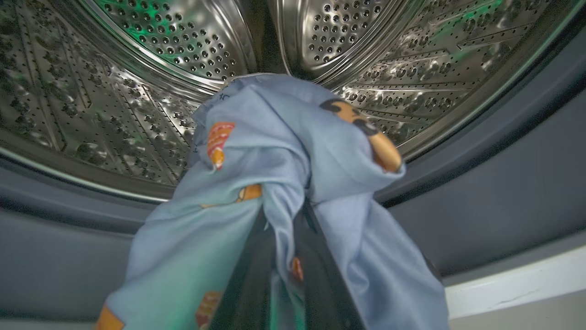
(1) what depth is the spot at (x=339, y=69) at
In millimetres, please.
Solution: about 368mm
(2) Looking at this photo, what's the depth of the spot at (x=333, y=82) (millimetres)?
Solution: about 378mm
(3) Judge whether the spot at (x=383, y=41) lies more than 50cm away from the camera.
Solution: no
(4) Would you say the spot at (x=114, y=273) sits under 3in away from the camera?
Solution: no
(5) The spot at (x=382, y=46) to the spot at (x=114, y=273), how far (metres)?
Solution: about 0.394m
